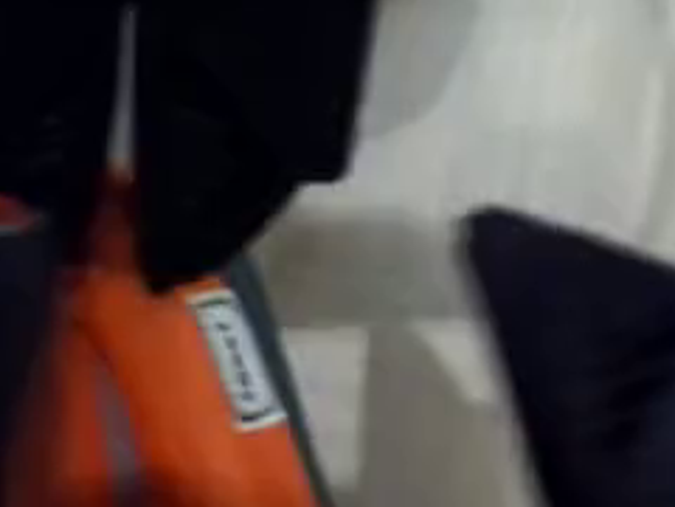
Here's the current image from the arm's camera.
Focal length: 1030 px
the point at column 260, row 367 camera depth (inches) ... 10.3
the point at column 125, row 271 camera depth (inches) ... 9.4
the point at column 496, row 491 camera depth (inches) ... 12.6
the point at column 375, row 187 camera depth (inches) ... 12.8
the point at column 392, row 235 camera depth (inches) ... 12.8
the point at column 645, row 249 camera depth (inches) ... 13.4
